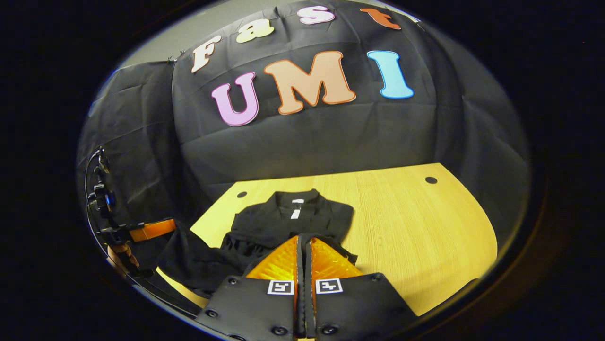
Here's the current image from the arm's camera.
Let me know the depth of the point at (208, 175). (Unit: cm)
98.4
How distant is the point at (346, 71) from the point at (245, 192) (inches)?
32.2
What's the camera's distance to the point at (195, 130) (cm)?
79.9
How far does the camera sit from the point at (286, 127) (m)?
0.686
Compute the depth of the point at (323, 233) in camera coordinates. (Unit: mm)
402
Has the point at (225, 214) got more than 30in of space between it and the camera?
No.
